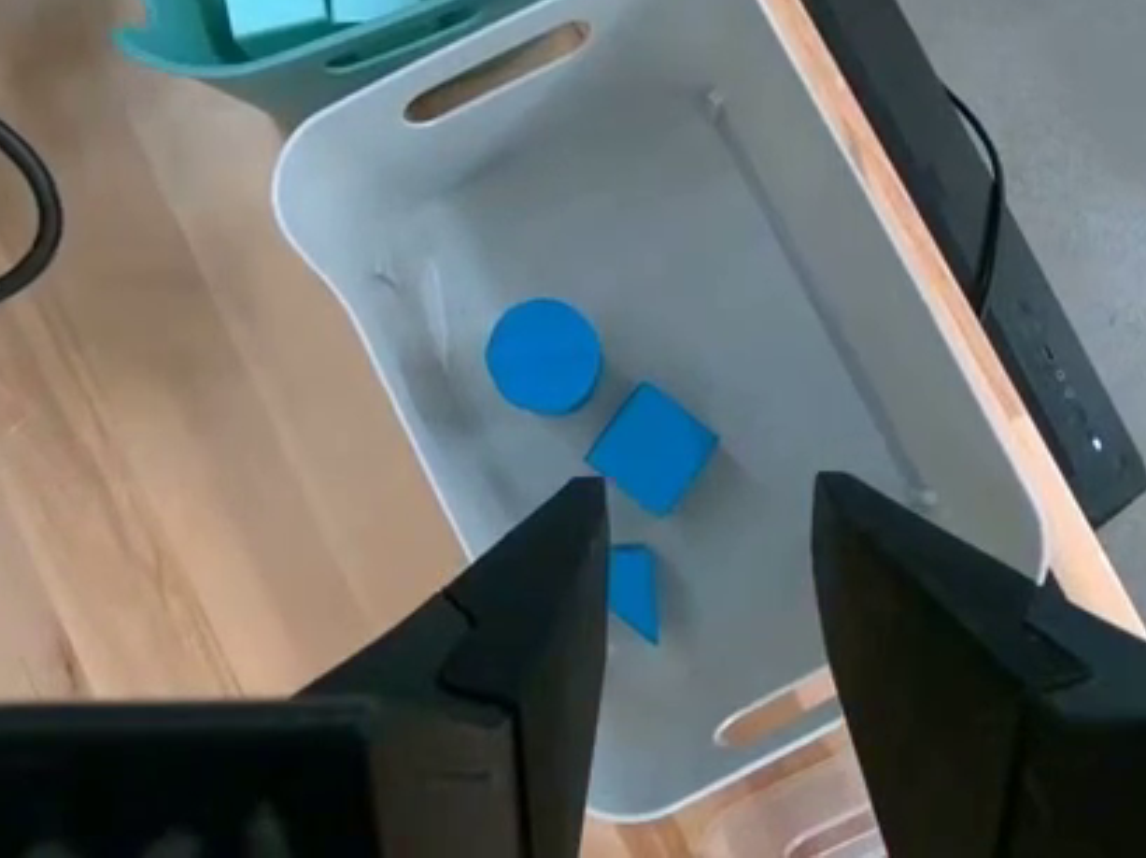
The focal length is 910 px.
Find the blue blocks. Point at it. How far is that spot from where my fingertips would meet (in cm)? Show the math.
Where the fingertips would meet: at (721, 510), depth ~ 10.9 cm
Blue blocks: at (623, 427), depth ~ 27.6 cm
Forward = object depth - fingertip depth = 27.6 - 10.9 = 16.7 cm
Right of the fingertips ~ -1.3 cm
Down from the fingertips ~ 0.4 cm
Total distance = sqrt(forward**2 + right**2 + down**2) = sqrt(16.7**2 + (-1.3)**2 + 0.4**2) = 16.8 cm
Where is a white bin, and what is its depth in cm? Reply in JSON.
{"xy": [351, 158], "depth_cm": 25.7}
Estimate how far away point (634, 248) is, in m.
0.32
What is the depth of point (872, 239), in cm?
24.7
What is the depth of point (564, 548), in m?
0.08
